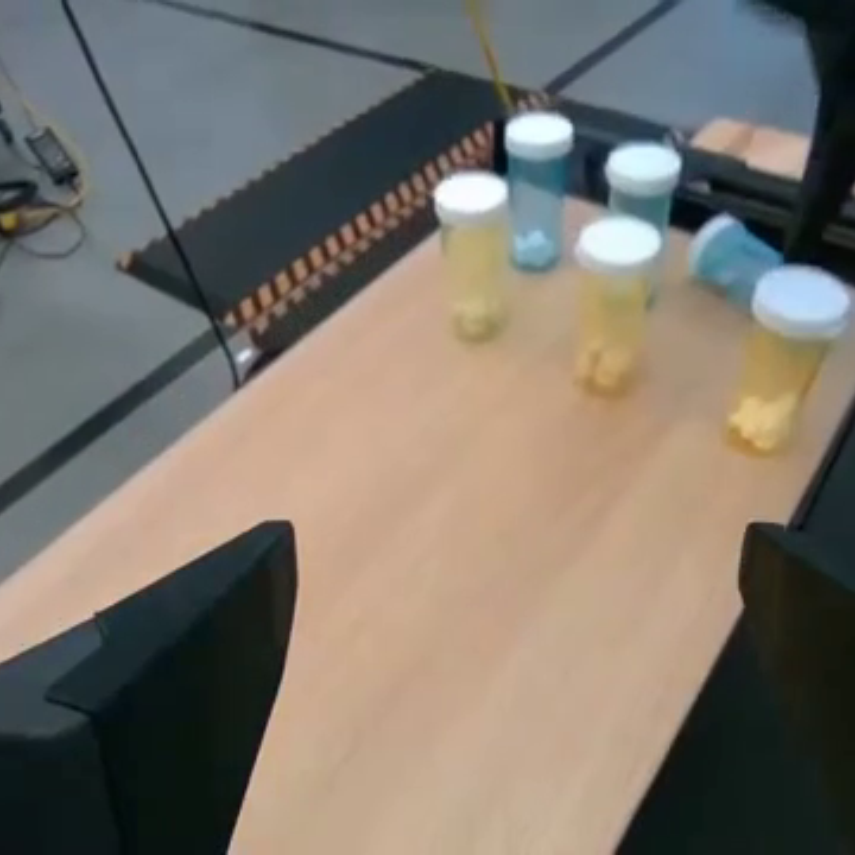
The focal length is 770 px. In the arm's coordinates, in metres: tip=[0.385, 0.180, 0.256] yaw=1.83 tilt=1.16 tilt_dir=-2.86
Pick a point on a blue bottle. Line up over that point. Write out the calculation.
Blue bottle: pixel (540, 131)
Going straight down, the gripper lands at: (512, 846)
Error right in the image ≈ 0.025 m
Error up in the image ≈ 0.238 m
Image right, in the arm's axes = (cos(yaw), sin(yaw)) = (cos(1.83), sin(1.83)) = (-0.256, 0.967)
Image up, in the arm's axes = (-sin(yaw), cos(yaw)) = (-0.967, -0.256)
Move = error right × image right + error up × image up = 0.025 × (-0.256, 0.967) + 0.238 × (-0.967, -0.256) = (-0.237, -0.037) m
New position = tip + move = (0.385, 0.180) + (-0.237, -0.037) = (0.148, 0.143) m
Length of the move = √((-0.237)² + (-0.037)²) = 0.240 m
Lined up before the move (within 0.02 m)? 0.240 ≥ 0.02, so no
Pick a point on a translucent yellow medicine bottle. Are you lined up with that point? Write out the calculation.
Translucent yellow medicine bottle: pixel (471, 198)
Going straight down, the gripper lands at: (512, 846)
Error right in the image ≈ -0.004 m
Error up in the image ≈ 0.188 m
Image right, in the arm's axes = (cos(yaw), sin(yaw)) = (cos(1.83), sin(1.83)) = (-0.256, 0.967)
Image up, in the arm's axes = (-sin(yaw), cos(yaw)) = (-0.967, -0.256)
Move = error right × image right + error up × image up = -0.004 × (-0.256, 0.967) + 0.188 × (-0.967, -0.256) = (-0.181, -0.052) m
New position = tip + move = (0.385, 0.180) + (-0.181, -0.052) = (0.204, 0.128) m
Length of the move = √((-0.181)² + (-0.052)²) = 0.188 m
Lined up (within 0.02 m)? 0.188 ≥ 0.02, so no
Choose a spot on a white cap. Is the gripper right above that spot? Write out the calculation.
White cap: pixel (803, 298)
Going straight down, the gripper lands at: (512, 846)
Error right in the image ≈ 0.092 m
Error up in the image ≈ 0.125 m
Image right, in the arm's axes = (cos(yaw), sin(yaw)) = (cos(1.83), sin(1.83)) = (-0.256, 0.967)
Image up, in the arm's axes = (-sin(yaw), cos(yaw)) = (-0.967, -0.256)
Move = error right × image right + error up × image up = 0.092 × (-0.256, 0.967) + 0.125 × (-0.967, -0.256) = (-0.144, 0.057) m
New position = tip + move = (0.385, 0.180) + (-0.144, 0.057) = (0.241, 0.237) m
Length of the move = √((-0.144)² + 0.057²) = 0.155 m
Lined up (within 0.02 m)? 0.155 ≥ 0.02, so no
